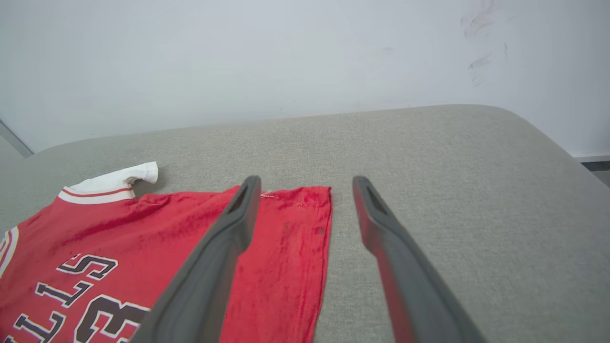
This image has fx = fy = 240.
The depth of the spot at x=479, y=139 is 33.1 centimetres.
The range from the camera to the spot at x=394, y=299 is 6.4 centimetres.
Of the spot at x=393, y=247 and the spot at x=423, y=241, the one farther from the camera is the spot at x=423, y=241.
The z-distance from the camera to the spot at x=388, y=185 is 28.1 centimetres.
The segment joining the spot at x=541, y=328 and the spot at x=393, y=247 has a length of 19.6 centimetres.
Of the spot at x=541, y=328 and the spot at x=392, y=174, the more remote from the camera is the spot at x=392, y=174.
The real-world distance between the spot at x=394, y=299 and the spot at x=388, y=185 is approximately 23.0 centimetres.
